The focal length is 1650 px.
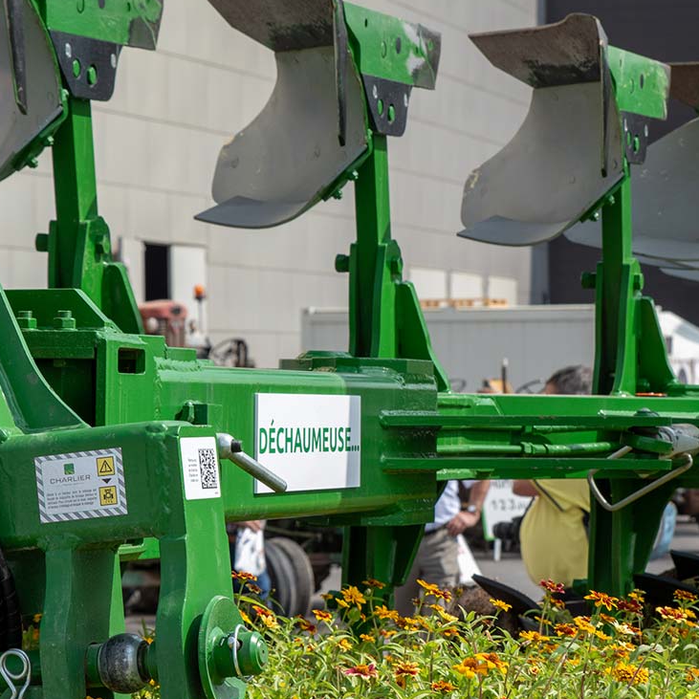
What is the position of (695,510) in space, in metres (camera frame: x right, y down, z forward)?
(3.09, 1.44, 14.70)

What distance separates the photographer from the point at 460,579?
9.73 metres

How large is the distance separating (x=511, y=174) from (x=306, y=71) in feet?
3.69

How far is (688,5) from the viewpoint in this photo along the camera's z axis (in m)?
36.2

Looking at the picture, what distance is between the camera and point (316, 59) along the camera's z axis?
19.3 ft

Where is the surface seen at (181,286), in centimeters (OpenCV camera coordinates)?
(-259, -97, 2541)

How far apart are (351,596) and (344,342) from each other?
14936mm

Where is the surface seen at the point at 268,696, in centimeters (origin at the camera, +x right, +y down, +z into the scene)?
(-20, 87, 409)

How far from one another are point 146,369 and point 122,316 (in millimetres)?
1289

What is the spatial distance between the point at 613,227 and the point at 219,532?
367 centimetres

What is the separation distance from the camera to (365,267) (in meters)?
5.80

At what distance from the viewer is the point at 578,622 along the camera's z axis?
4.95 metres

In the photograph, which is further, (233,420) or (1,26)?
(1,26)

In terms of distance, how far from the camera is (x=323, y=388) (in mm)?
4835

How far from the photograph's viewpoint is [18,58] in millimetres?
4633

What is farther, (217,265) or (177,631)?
(217,265)

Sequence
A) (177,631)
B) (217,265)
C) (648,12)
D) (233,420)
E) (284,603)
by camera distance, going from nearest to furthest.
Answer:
(177,631) → (233,420) → (284,603) → (217,265) → (648,12)

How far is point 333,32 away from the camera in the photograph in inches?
223

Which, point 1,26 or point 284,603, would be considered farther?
point 284,603

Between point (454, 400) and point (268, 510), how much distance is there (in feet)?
4.33

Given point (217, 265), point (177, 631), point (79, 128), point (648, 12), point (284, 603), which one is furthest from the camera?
point (648, 12)

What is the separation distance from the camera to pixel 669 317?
870 inches

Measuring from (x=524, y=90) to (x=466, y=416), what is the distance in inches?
1306
